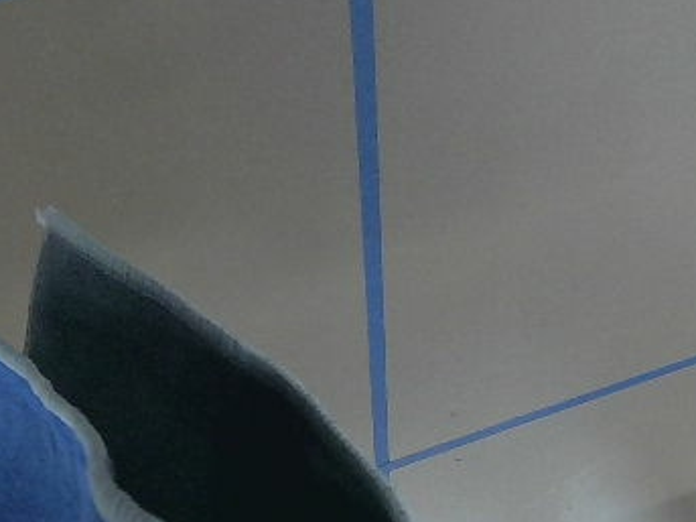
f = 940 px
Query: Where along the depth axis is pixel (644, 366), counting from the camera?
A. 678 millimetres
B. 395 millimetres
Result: A. 678 millimetres
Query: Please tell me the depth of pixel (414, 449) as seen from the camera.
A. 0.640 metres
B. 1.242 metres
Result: A. 0.640 metres
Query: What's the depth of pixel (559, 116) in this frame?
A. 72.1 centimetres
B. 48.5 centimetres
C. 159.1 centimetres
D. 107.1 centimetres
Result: B. 48.5 centimetres
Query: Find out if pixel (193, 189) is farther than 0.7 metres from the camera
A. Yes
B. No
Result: B. No
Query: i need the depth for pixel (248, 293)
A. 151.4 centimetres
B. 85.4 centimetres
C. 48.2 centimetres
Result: C. 48.2 centimetres
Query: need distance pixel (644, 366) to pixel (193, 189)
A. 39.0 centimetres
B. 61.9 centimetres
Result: A. 39.0 centimetres
